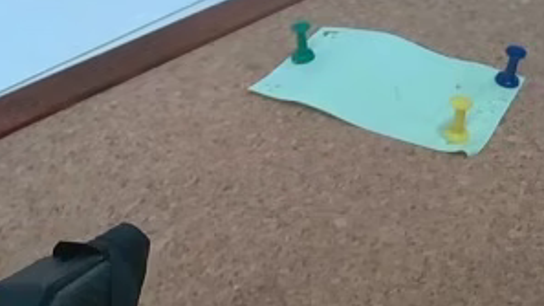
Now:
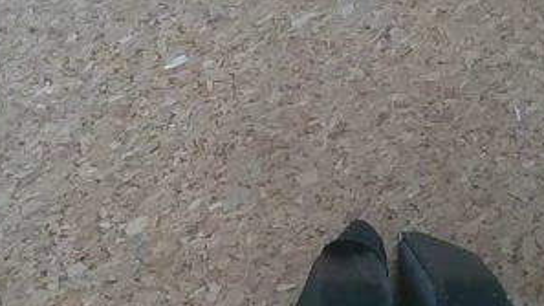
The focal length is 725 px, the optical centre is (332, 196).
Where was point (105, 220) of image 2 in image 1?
out of view
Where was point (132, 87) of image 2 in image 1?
out of view
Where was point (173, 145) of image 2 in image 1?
out of view
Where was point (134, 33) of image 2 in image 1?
out of view
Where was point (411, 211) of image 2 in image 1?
out of view
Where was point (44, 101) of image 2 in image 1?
out of view
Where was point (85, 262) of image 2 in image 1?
out of view
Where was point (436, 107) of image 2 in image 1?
out of view
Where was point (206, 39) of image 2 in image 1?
out of view
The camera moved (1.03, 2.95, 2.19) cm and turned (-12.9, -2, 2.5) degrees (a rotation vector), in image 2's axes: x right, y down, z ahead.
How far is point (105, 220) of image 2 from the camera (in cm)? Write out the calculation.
In image 1: out of view, so can't triangulate
Depth by eye ≈ 11.7 cm
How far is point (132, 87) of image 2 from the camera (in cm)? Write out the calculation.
In image 1: out of view, so can't triangulate
Depth by eye ≈ 13.4 cm
